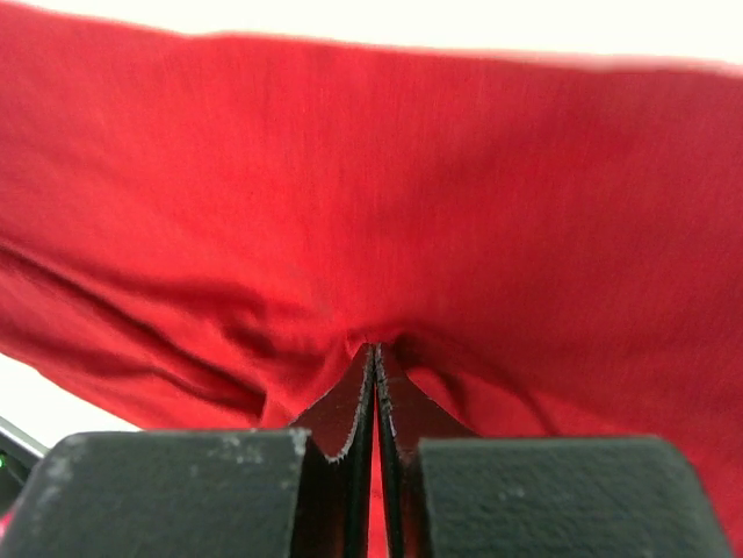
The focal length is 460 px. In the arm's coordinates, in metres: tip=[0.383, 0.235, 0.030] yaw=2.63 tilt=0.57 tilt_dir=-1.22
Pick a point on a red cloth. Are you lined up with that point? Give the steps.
Red cloth: at (230, 209)
Spot straight below the gripper: (385, 330)
Gap right in the picture ≈ -0.063 m
Gap up in the picture ≈ 0.032 m
Picture right, in the arm's axes = (cos(yaw), sin(yaw)) = (cos(2.63), sin(2.63)) = (-0.872, 0.490)
Picture up, in the arm's axes = (-sin(yaw), cos(yaw)) = (-0.490, -0.872)
Move = gap right · picture right + gap up · picture up = -0.063 · (-0.872, 0.490) + 0.032 · (-0.490, -0.872) = (0.039, -0.059) m
Goal = tip + move = (0.383, 0.235) + (0.039, -0.059) = (0.422, 0.176) m
Length of the move = √(0.039² + (-0.059)²) = 0.071 m
Lined up (within 0.02 m)? 0.071 ≥ 0.02, so no
